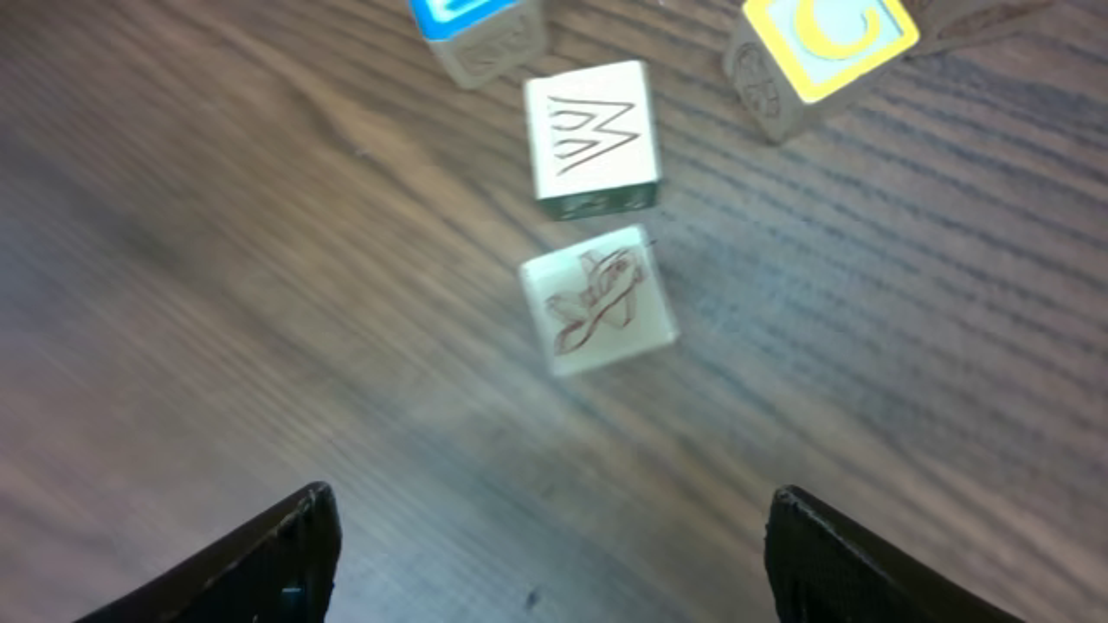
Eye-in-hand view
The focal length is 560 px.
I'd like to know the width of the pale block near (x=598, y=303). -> Approx. 1.2 inches.
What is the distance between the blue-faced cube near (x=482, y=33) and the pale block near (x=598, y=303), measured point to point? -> Approx. 3.0 inches.
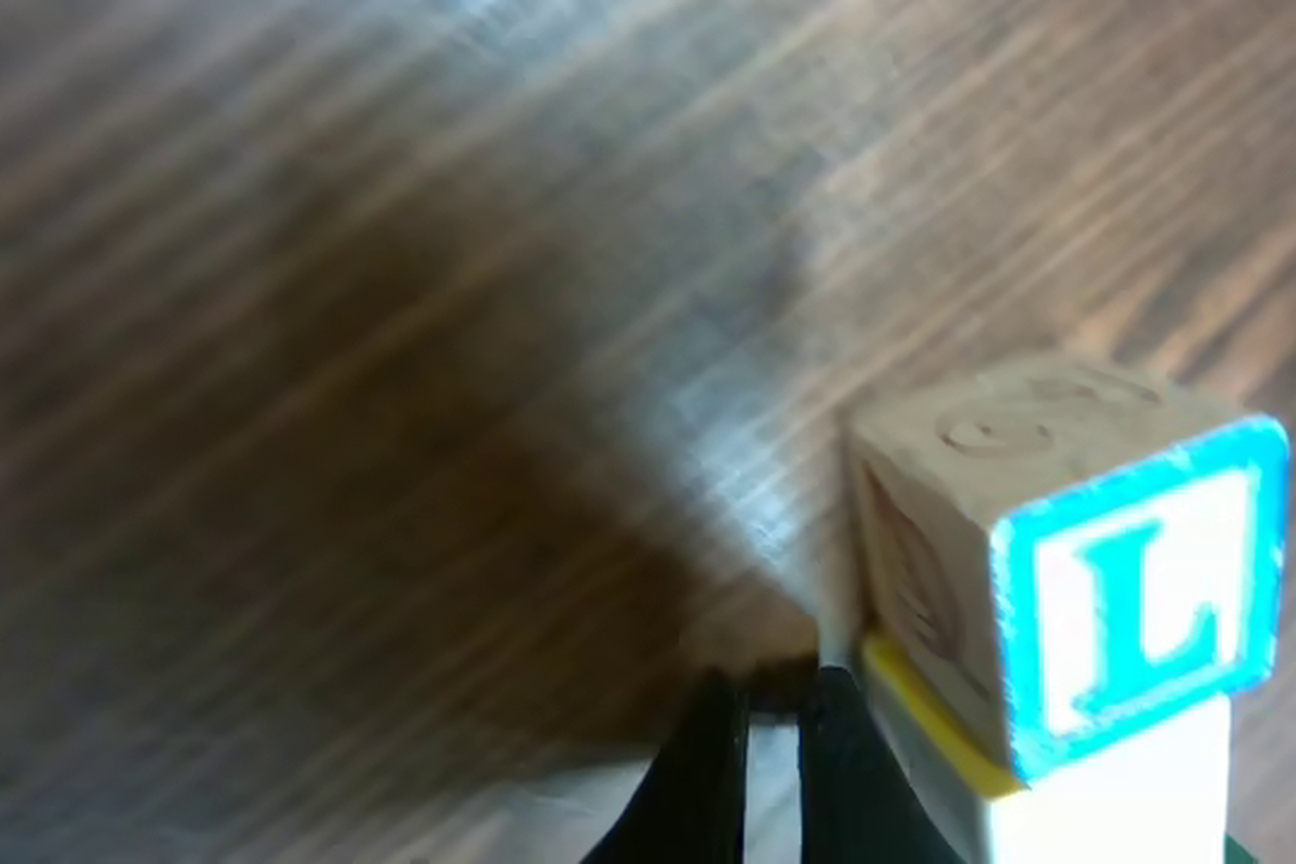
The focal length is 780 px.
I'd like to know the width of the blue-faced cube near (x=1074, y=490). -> Approx. 1.7 inches.
